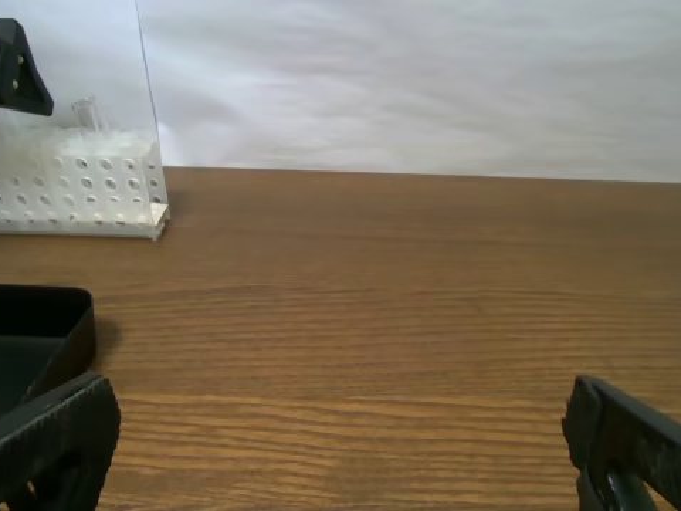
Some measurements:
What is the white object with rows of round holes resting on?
The brown wooden table
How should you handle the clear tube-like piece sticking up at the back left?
Grip it gently and lift it straight up, since it may be fragile.
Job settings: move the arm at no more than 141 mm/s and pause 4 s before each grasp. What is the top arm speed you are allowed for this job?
141 mm/s
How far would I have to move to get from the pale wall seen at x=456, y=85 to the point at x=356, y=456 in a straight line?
Roughly 18.1 inches.
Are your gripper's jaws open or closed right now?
They are open, with a wide gap between them.
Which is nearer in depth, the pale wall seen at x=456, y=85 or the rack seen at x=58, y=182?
I'd say the rack.
